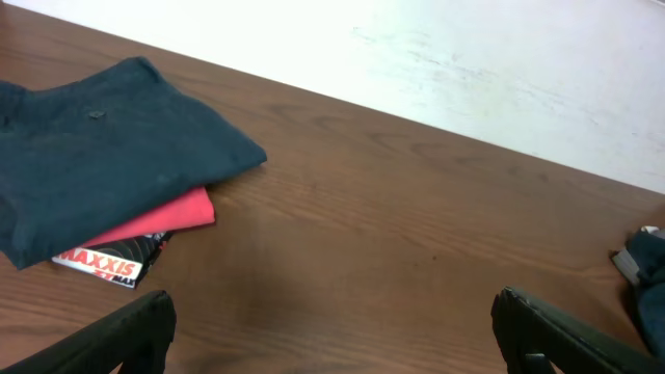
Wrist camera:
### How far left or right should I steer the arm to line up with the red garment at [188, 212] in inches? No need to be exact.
7 inches to the left

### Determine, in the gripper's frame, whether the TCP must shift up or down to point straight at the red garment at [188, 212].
down

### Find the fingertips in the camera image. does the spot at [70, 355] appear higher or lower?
lower

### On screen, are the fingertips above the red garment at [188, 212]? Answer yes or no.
no

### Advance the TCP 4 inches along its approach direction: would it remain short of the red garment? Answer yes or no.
yes

